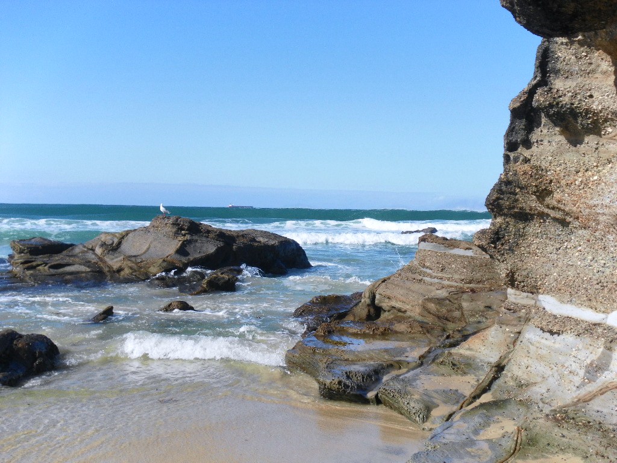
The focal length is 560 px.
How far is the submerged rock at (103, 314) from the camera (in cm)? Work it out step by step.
Endpoints: (91, 321), (113, 306)
True size ≈ 37.1 cm
Apparent size = √((113 − 91)² + (321 − 306)²) = 27 px
Distance = focal length × true size ÷ apparent size = 560 × 37.1 ÷ 27 = 769.5 cm
